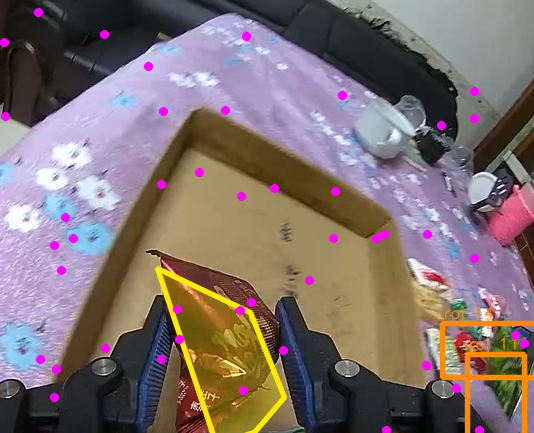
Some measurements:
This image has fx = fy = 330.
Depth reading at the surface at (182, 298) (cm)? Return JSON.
{"answer_cm": 9.8}
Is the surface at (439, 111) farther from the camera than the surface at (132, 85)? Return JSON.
{"answer": true}
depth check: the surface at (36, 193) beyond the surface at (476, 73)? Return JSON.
{"answer": false}
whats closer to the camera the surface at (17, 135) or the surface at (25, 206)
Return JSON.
{"answer": "surface at (25, 206)"}
